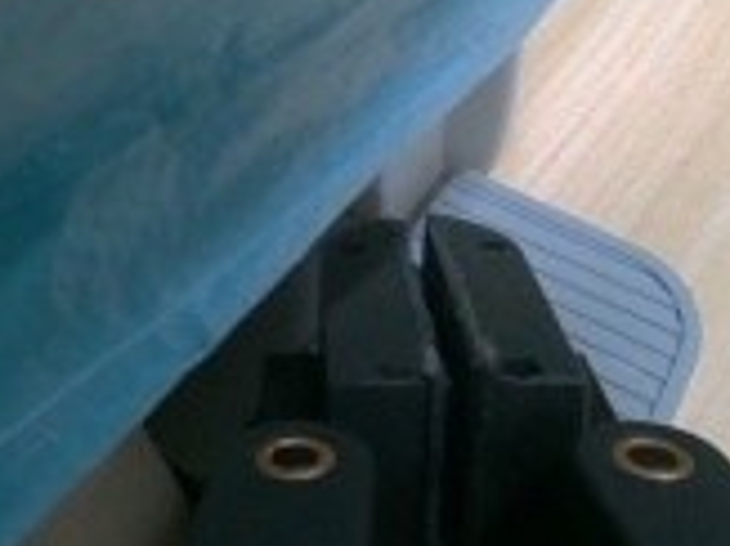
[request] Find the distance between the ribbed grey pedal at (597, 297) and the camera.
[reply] 11.9 centimeters
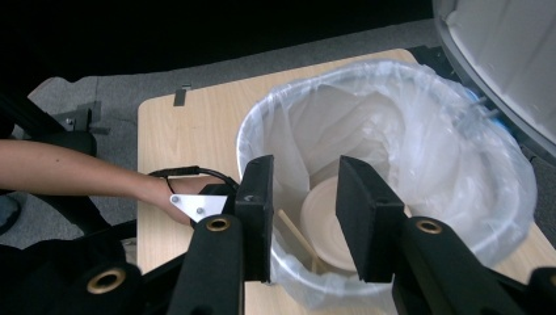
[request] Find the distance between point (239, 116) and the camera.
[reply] 55.7 centimeters
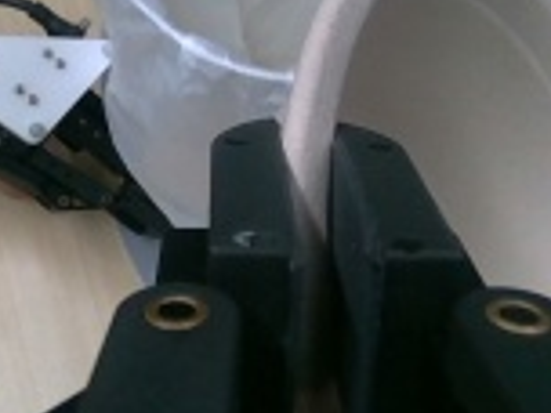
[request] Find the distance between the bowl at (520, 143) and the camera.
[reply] 20.5 centimeters
